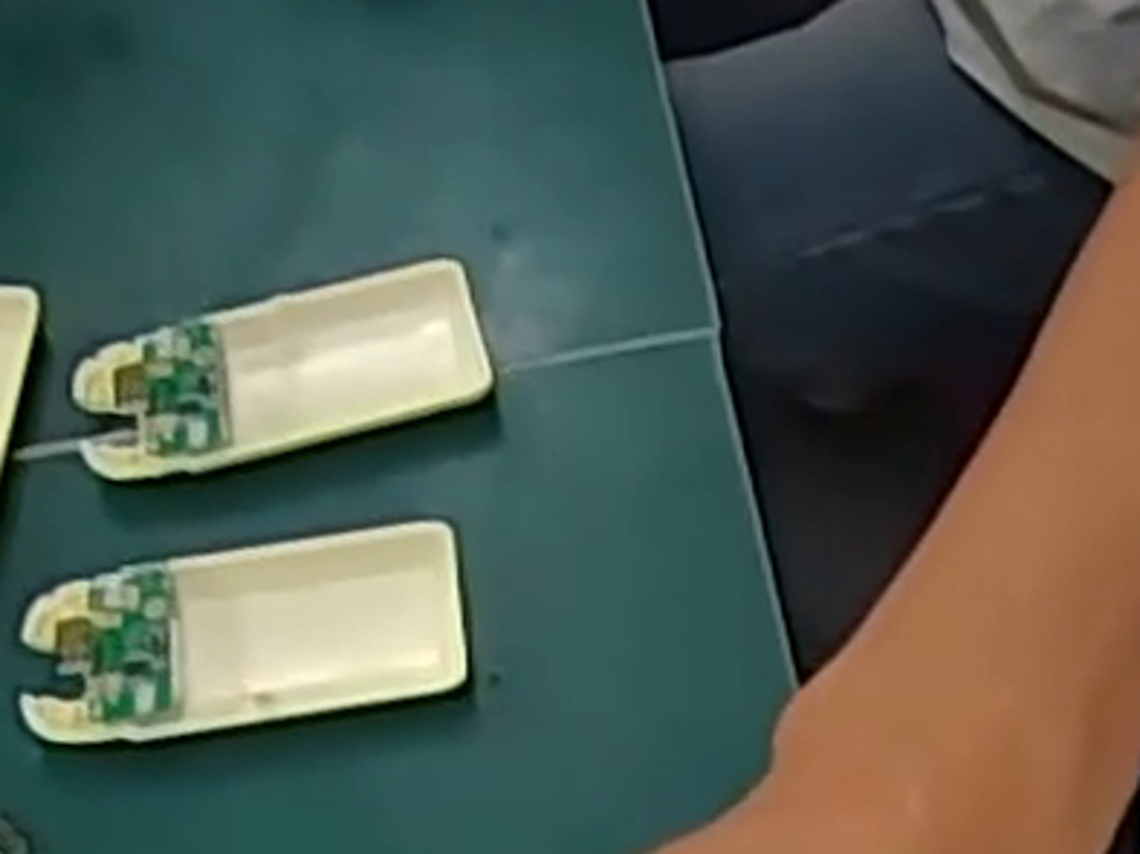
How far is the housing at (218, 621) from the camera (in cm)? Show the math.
Endpoints: (19, 696), (467, 623)
True size ≈ 11.3 cm
Apparent size = √((467 - 19)² + (696 - 623)²) = 454 px
Focal length ≈ 2130 px
Depth = focal length · true size / apparent size = 2130 · 11.3 / 454 = 53.0 cm
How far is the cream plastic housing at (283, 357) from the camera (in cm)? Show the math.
Endpoints: (77, 449), (486, 341)
True size ≈ 11.4 cm
Apparent size = √((486 - 77)² + (449 - 341)²) = 423 px
Depth = focal length · true size / apparent size = 2130 · 11.4 / 423 = 57.4 cm
